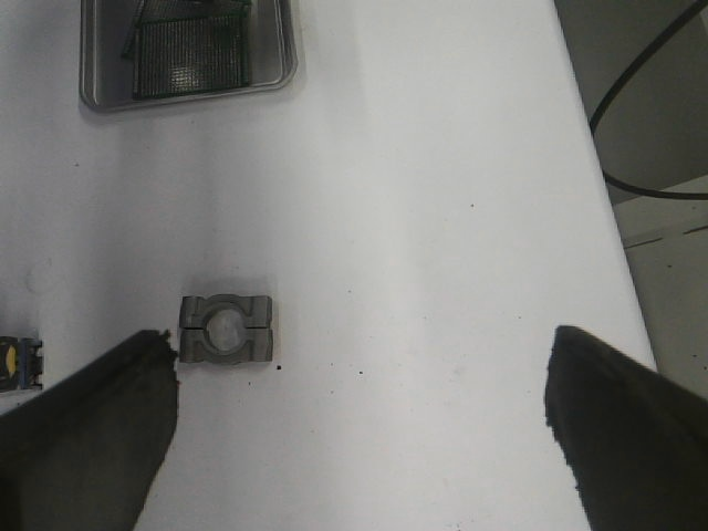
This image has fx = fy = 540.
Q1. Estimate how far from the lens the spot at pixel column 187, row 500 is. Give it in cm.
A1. approx. 30.0 cm

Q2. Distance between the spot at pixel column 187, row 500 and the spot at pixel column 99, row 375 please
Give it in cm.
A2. approx. 25.6 cm

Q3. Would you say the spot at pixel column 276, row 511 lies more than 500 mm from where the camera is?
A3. nope

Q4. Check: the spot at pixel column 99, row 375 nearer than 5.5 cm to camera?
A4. nope

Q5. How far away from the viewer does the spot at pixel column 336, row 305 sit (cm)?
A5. approx. 32.4 cm

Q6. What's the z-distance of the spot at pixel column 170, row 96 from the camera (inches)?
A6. approx. 14.4 in

